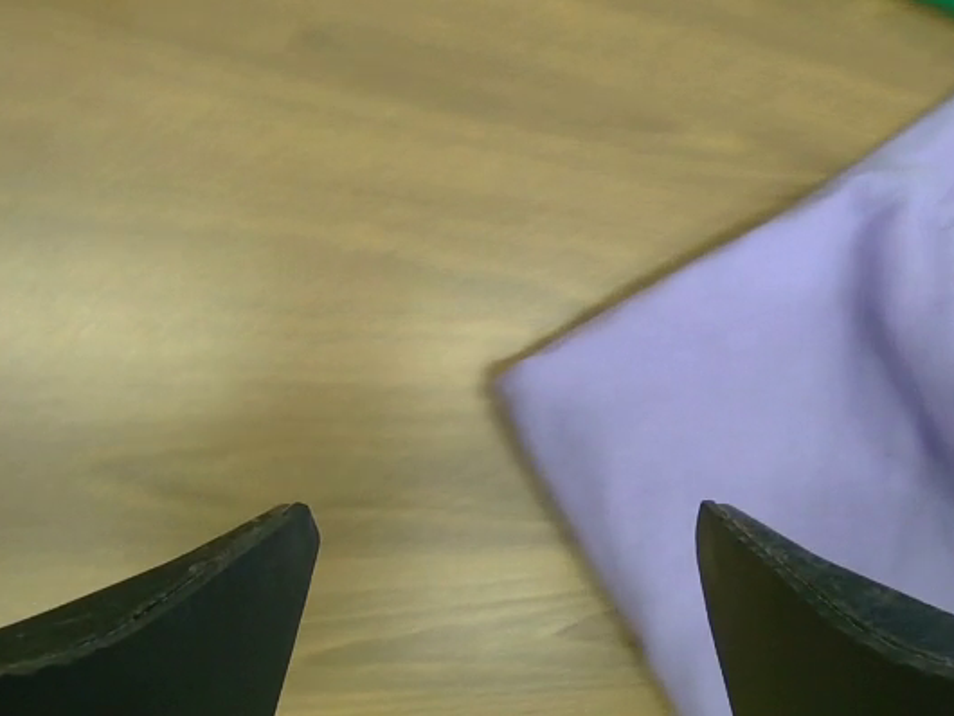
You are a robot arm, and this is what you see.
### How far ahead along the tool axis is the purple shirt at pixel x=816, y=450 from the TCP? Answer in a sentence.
I'd say 12.0 cm.

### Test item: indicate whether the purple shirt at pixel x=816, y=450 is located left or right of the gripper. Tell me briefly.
Right for the purple shirt at pixel x=816, y=450.

